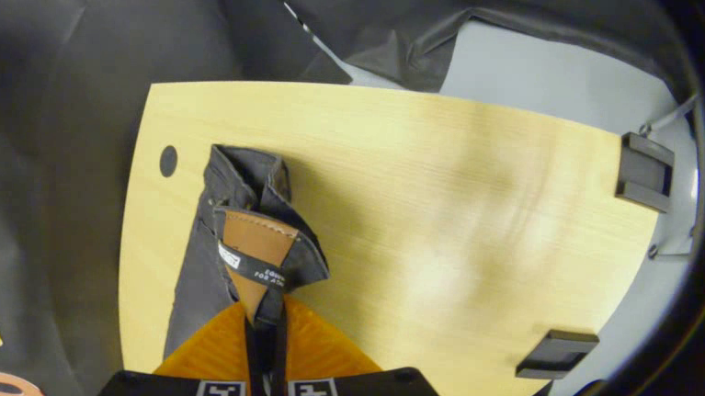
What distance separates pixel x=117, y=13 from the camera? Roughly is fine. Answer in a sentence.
The camera sees pixel x=117, y=13 at a depth of 30 cm.
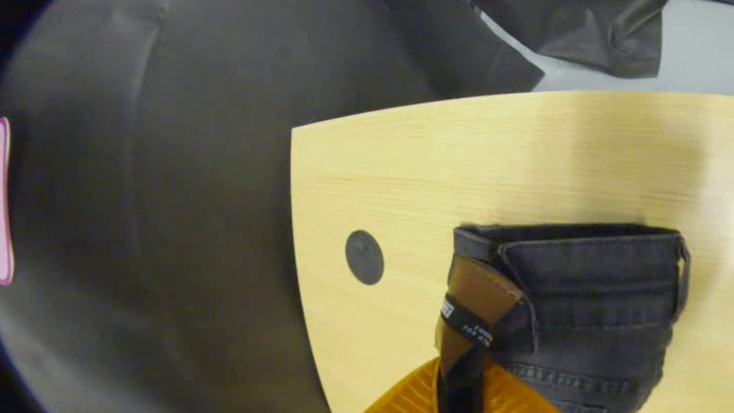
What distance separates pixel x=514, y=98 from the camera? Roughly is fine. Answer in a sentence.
The camera sees pixel x=514, y=98 at a depth of 19 cm.
